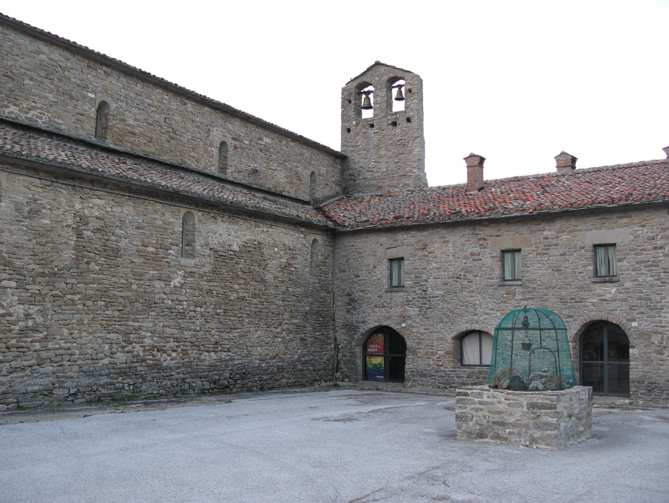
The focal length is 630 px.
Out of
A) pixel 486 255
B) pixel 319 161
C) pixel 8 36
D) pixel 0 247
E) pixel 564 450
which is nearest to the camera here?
pixel 564 450

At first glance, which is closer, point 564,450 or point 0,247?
point 564,450

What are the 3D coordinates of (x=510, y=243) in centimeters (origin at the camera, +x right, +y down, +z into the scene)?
(516, -22, 1833)

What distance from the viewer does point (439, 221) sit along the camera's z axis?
19.1 metres

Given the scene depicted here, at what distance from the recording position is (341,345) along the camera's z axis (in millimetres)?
21235

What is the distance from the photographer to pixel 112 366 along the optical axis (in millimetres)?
14575

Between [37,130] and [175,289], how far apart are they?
5.14 m

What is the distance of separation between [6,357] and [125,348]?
2.73 m

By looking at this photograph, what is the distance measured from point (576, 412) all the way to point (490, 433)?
148cm

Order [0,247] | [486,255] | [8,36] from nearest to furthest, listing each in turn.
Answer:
[0,247], [8,36], [486,255]

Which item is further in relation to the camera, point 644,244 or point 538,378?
point 644,244

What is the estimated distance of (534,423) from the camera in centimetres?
974

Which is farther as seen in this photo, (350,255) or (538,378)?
(350,255)

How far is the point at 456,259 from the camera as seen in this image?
19.1 metres

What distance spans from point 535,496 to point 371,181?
19124mm

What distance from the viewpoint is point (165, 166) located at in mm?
18326

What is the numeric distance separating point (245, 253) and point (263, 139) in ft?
17.9

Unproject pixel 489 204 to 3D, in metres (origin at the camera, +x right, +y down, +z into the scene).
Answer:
(4.74, -1.43, 19.13)

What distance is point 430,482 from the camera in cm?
771

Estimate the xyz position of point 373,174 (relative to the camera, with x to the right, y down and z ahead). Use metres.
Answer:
(1.59, -3.12, 25.41)

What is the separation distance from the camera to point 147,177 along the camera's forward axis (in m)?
15.8

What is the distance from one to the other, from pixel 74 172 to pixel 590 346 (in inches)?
549

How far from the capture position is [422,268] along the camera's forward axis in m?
19.6
